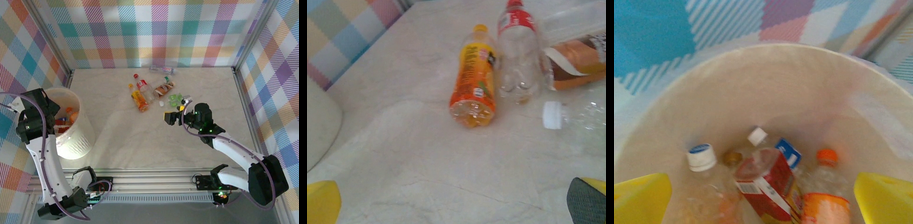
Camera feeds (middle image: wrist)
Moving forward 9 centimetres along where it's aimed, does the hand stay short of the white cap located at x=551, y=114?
yes

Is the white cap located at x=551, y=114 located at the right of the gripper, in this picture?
yes

